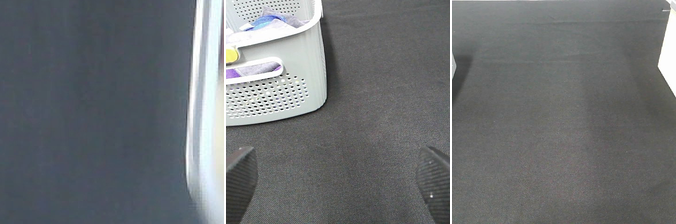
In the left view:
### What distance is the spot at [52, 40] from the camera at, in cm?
about 42.9 cm

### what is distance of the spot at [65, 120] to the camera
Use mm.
about 423 mm

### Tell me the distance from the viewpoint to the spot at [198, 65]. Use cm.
about 42.3 cm

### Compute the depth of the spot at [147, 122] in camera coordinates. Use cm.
about 42.0 cm

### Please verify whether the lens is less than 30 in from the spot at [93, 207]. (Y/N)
Y

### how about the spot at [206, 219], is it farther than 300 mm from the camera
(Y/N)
Y

